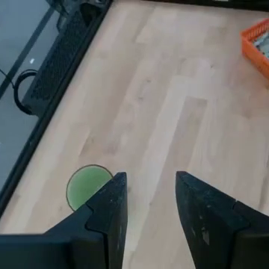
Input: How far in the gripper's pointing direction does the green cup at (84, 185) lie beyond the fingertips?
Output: Approximately 0.280 meters.
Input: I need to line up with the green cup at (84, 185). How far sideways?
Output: Around 0.088 meters to the left.
